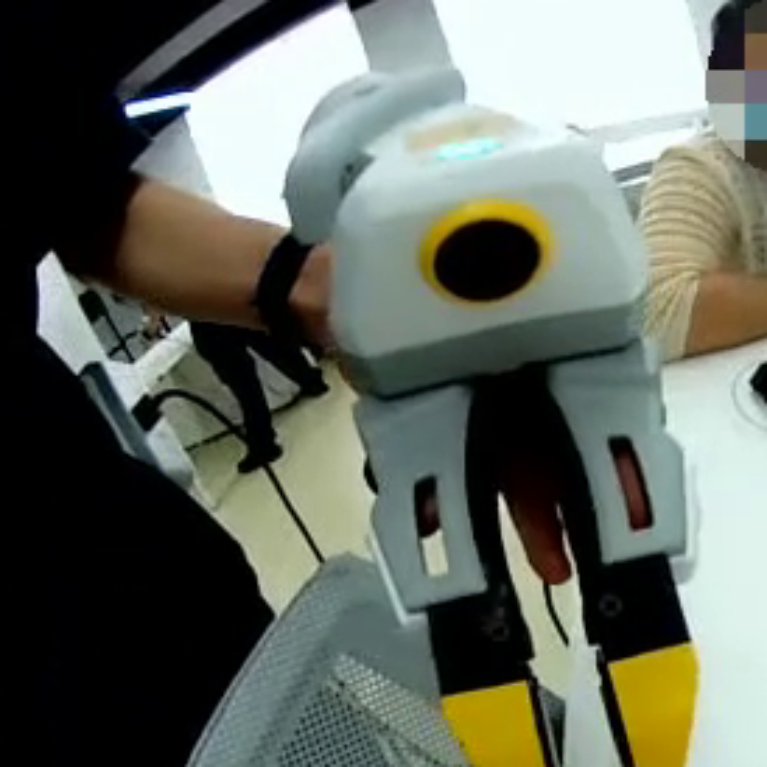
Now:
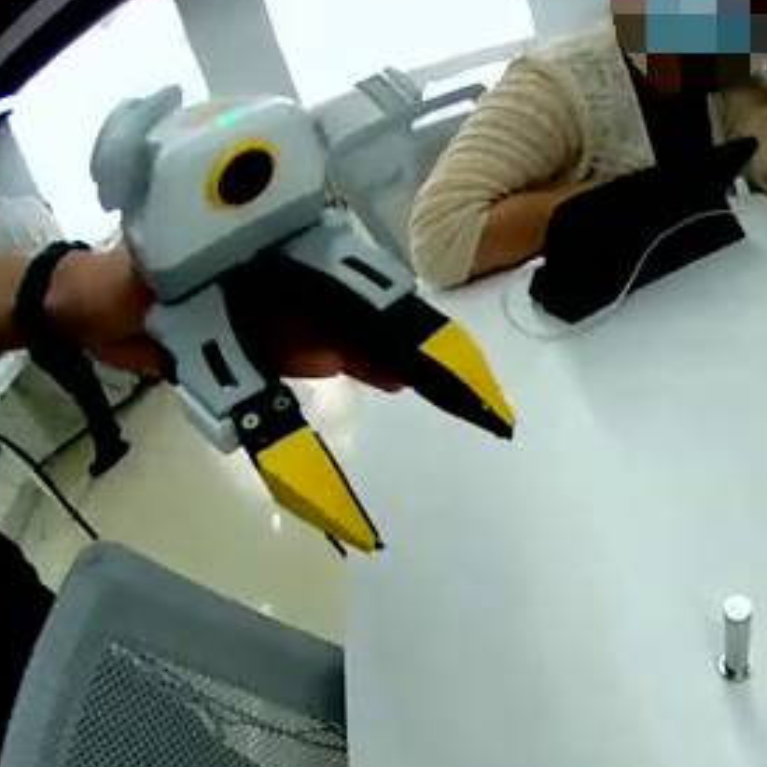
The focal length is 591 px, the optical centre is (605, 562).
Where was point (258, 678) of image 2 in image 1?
hidden
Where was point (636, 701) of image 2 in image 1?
out of view
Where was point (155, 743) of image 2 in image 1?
[368, 760]
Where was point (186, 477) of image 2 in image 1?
[336, 492]
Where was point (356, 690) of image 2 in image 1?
[575, 740]
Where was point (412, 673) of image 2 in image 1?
hidden
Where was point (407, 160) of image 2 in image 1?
hidden
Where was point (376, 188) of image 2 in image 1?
hidden
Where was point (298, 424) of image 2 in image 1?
moved
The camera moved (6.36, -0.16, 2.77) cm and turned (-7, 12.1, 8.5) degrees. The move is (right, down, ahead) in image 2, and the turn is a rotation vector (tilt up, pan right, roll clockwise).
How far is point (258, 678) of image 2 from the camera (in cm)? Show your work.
In image 1: hidden, so can't triangulate
Depth ≈ 27.9 cm
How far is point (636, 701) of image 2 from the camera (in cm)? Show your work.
In image 1: out of view, so can't triangulate
Depth ≈ 27.4 cm
